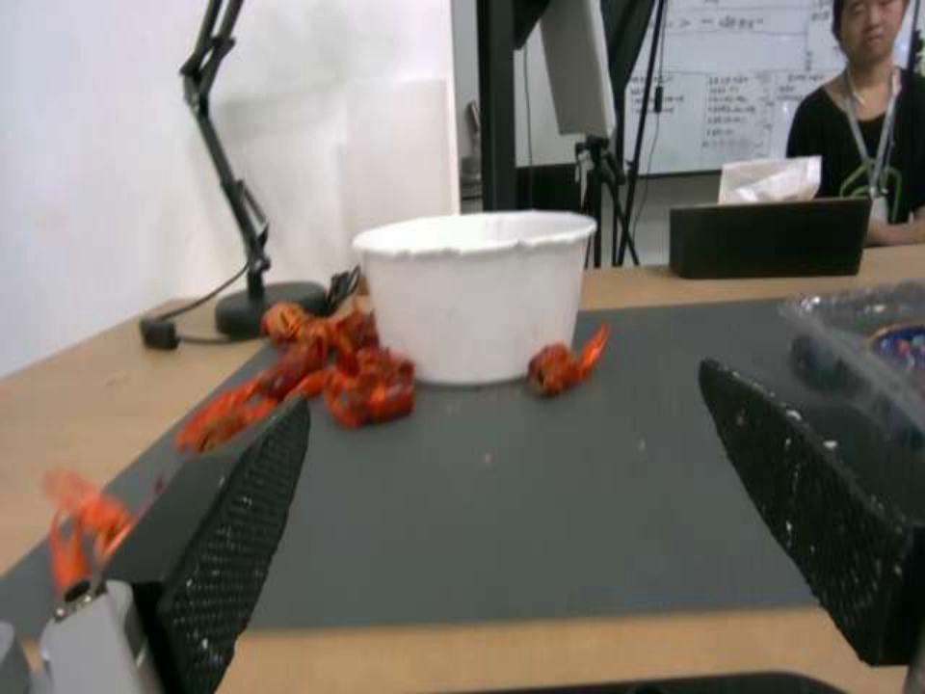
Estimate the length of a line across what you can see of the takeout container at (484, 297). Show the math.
Actual size ≈ 17.7 cm
Opposite edges: (373, 306), (580, 291)
Size in pixels = √((580 − 373)² + (306 − 291)²) = 208 px
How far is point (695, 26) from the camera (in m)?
2.281
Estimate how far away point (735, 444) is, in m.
0.105
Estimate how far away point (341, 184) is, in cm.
73.2
